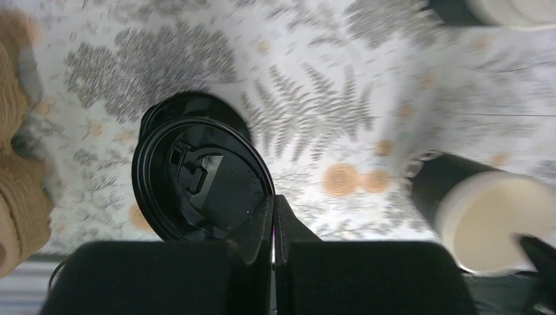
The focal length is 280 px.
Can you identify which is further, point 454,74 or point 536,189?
point 454,74

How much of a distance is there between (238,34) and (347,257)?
0.840ft

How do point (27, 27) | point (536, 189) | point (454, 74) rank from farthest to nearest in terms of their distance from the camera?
point (454, 74) → point (27, 27) → point (536, 189)

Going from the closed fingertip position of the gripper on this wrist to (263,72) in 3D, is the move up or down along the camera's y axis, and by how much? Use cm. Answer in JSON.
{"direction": "up", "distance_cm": 10.1}

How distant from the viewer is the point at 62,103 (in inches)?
10.28

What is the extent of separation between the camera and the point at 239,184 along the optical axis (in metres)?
0.159

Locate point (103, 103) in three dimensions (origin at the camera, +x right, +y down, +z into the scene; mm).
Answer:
(-166, -54, 264)

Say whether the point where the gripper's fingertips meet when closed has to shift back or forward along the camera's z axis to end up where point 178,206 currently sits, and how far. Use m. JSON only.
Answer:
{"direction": "forward", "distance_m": 0.026}

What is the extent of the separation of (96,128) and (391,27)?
297 millimetres

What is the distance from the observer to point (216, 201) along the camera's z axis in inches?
6.58

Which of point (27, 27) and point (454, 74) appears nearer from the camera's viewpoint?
point (27, 27)

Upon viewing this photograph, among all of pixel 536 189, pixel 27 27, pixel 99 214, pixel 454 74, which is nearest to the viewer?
pixel 536 189

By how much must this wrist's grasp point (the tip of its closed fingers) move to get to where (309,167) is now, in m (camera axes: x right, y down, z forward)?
(0.035, -0.011, 0.153)

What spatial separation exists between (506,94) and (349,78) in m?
0.170

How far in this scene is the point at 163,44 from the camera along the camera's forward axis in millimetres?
250

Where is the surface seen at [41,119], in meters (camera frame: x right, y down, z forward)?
(-0.226, -0.039, 0.265)

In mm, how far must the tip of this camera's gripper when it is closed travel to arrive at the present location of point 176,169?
62

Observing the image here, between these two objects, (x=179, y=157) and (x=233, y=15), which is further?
(x=233, y=15)

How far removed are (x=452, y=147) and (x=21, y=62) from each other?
428 millimetres

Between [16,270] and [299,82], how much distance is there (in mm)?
382

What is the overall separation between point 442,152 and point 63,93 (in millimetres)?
367

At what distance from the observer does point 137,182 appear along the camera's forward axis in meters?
0.164

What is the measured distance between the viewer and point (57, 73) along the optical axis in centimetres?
25.2

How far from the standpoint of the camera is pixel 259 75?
0.266 meters

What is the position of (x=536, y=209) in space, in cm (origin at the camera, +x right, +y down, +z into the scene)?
(19.0, 3.6, 20.7)

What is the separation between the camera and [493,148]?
311 millimetres

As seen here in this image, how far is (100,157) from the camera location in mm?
281
